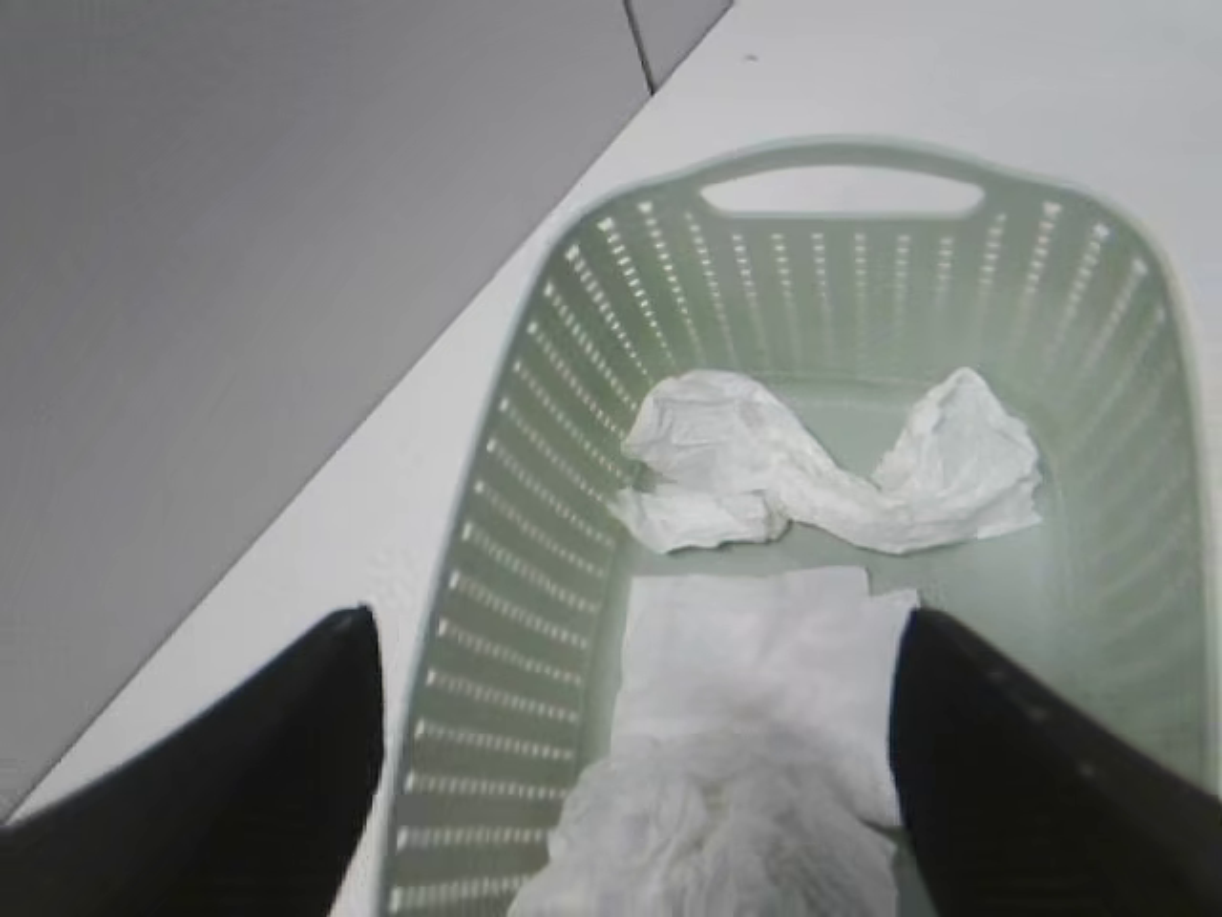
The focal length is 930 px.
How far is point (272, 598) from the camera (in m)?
0.328
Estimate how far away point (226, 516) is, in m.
0.344
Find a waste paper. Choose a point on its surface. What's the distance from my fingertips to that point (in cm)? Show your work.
Where the fingertips would meet: pixel (633, 685), depth ≈ 12.0 cm
Waste paper: pixel (802, 478), depth ≈ 29.0 cm
Forward = object depth - fingertip depth = 29.0 - 12.0 = 17.0 cm
Right of the fingertips ≈ 5.5 cm
Down from the fingertips ≈ -1.8 cm
Total distance = sqrt(forward^2 + right^2 + down^2) = sqrt(17.0^2 + 5.5^2 + (-1.8)^2) = 18.0 cm
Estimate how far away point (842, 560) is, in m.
0.277
